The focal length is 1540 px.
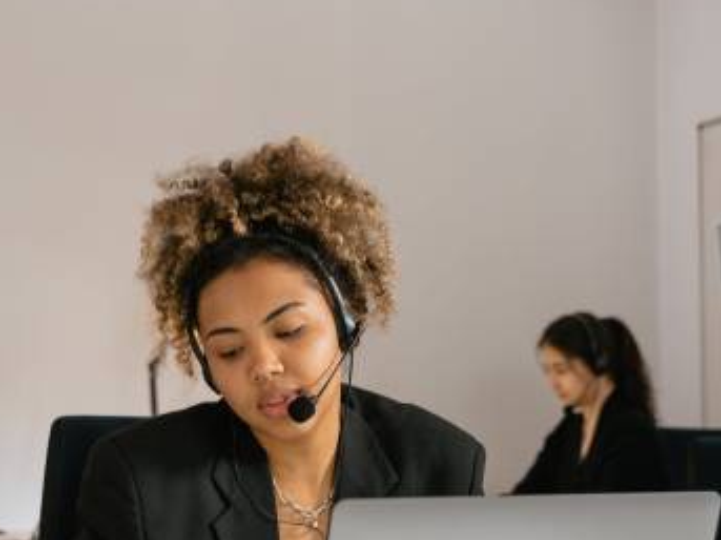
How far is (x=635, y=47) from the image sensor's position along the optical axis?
546cm

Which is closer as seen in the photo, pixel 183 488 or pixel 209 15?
pixel 183 488

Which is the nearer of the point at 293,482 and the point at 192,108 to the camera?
the point at 293,482

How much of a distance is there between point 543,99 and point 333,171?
11.7 feet

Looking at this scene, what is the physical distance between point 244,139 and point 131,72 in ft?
1.37

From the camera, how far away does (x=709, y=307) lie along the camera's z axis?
5189mm

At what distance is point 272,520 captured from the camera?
65.4 inches

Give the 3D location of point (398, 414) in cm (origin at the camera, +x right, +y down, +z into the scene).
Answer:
(4, 17, 183)

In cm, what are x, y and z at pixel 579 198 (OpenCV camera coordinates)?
(76, -25, 533)

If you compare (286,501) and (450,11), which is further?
(450,11)

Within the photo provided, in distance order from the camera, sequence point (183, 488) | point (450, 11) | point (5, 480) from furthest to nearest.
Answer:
point (450, 11) > point (5, 480) > point (183, 488)

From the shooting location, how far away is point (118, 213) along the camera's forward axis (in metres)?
4.62

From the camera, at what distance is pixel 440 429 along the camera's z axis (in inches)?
71.8

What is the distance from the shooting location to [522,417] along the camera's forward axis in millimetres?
5155

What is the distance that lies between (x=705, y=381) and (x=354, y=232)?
3624mm

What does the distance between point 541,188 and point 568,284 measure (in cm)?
35

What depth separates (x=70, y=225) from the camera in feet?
14.9

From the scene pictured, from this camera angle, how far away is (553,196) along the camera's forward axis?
529 cm

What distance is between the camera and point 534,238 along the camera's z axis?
5.25 m

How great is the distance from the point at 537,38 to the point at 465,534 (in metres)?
4.30

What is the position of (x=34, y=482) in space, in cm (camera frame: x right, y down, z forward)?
(-94, 61, 441)

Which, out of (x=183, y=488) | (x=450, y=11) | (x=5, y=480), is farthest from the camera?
(x=450, y=11)

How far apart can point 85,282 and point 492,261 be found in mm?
1408
